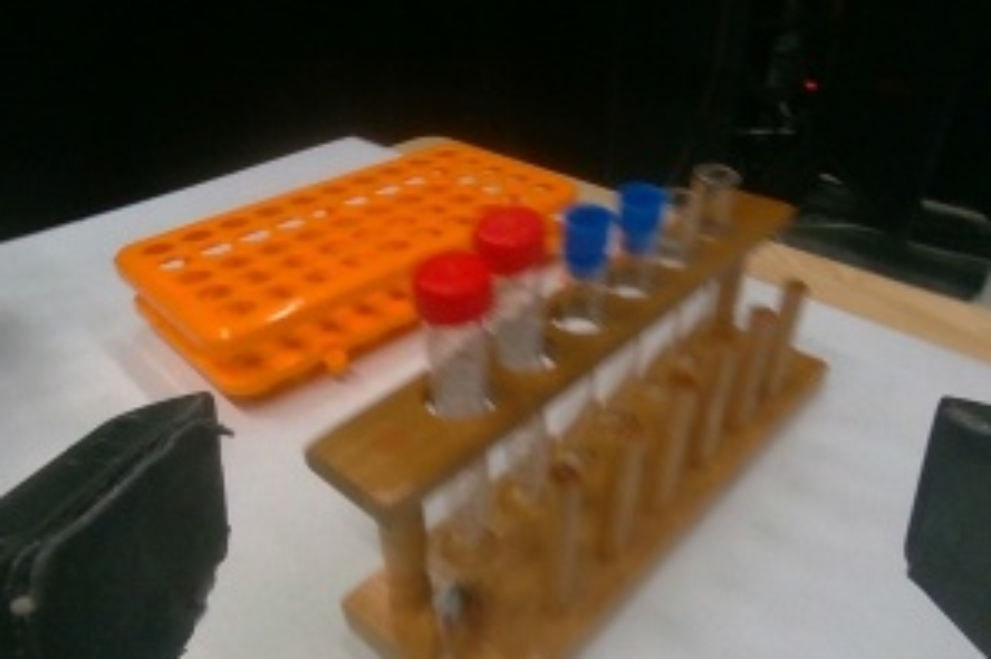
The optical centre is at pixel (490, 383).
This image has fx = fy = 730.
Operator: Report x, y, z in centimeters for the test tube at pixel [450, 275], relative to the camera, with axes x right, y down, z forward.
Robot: (-1.0, -2.7, 18.0)
